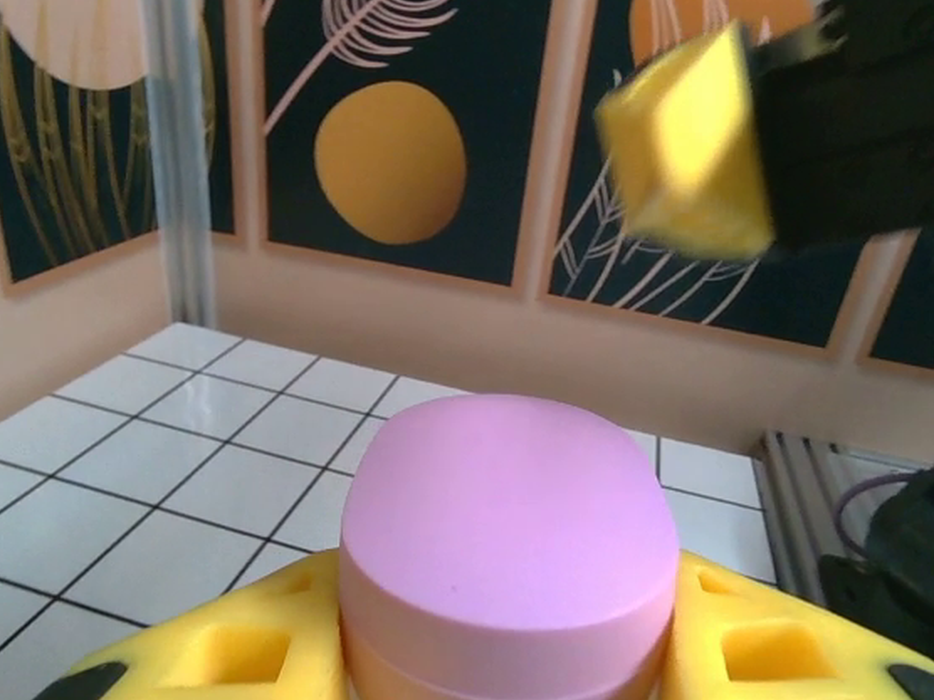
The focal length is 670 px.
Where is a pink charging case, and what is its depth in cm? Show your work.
Position in the image: (511, 556)
Endpoints: (340, 573), (676, 573)
Apparent size = 676 − 340 = 336 px
Actual size ≈ 3.5 cm
Distance = focal length × actual size / apparent size = 670 × 3.5 / 336 = 7.0 cm
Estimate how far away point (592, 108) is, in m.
0.67
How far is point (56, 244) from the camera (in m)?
0.65
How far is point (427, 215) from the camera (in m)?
0.76
